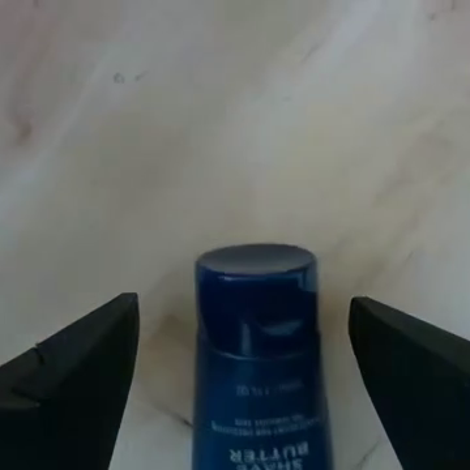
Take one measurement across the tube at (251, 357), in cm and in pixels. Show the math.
Real size: about 2.9 cm
Edges: (196, 357), (320, 357)
Apparent size = 320 - 196 = 124 px
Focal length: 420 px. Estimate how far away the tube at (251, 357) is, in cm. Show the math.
Depth = focal length * real size / apparent size = 420 * 2.9 / 124 = 9.8 cm
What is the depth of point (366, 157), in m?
0.119
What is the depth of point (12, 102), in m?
0.113
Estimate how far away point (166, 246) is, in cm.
11.8
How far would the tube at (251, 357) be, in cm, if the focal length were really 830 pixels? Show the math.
Depth = focal length * real size / apparent size = 830 * 2.9 / 124 = 19.4 cm
